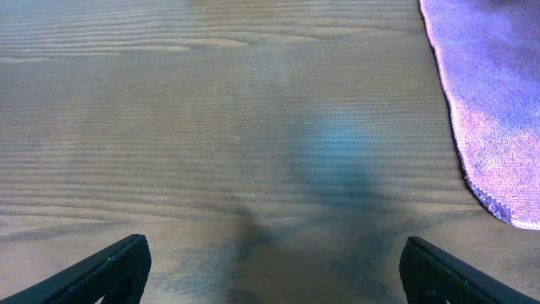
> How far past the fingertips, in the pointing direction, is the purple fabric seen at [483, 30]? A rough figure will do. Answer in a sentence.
It's 0.22 m.
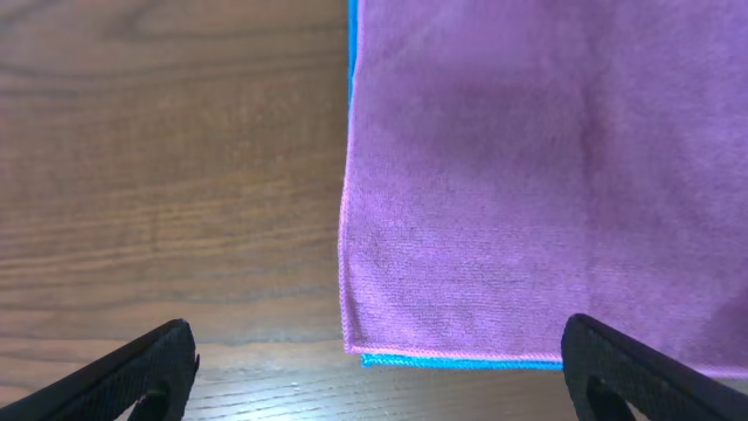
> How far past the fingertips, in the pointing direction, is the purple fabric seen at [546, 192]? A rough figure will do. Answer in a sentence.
It's 0.13 m.
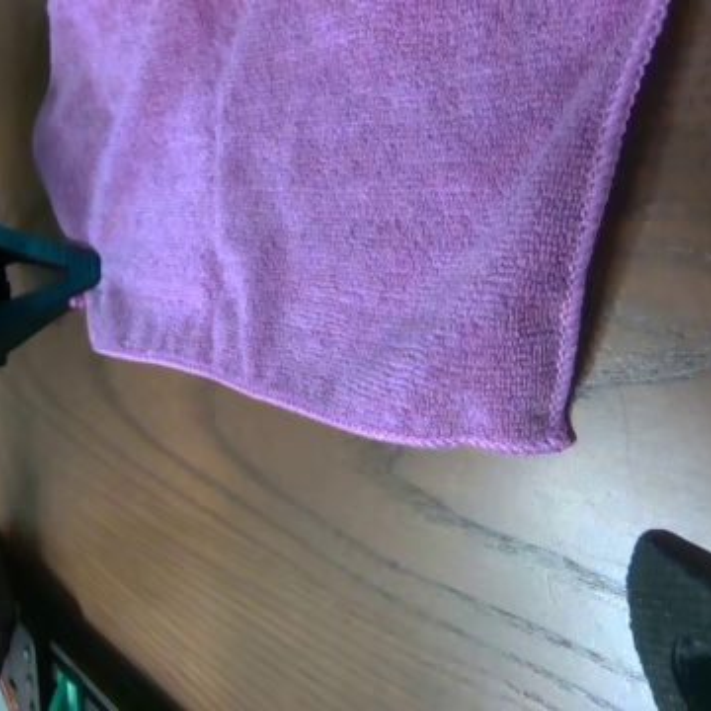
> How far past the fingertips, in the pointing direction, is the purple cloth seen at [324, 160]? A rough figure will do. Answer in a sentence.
It's 0.14 m.
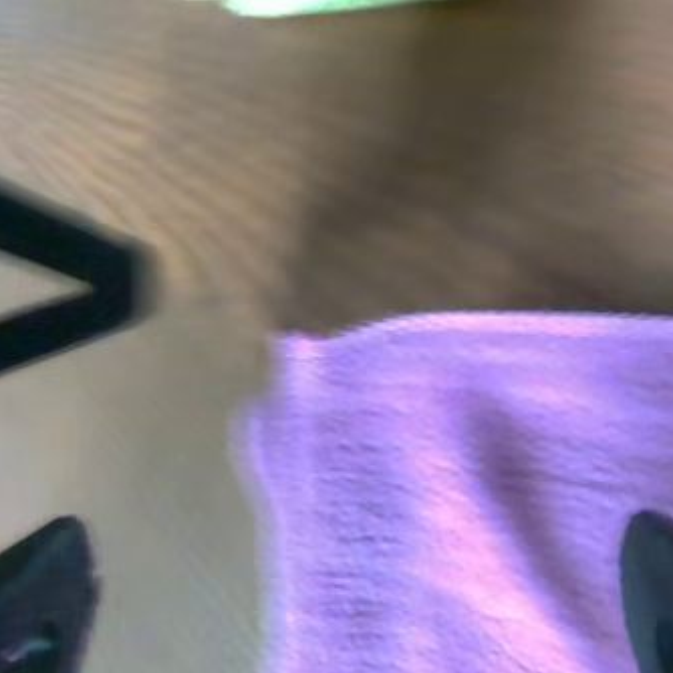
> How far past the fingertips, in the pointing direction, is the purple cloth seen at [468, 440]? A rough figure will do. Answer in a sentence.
It's 0.07 m.
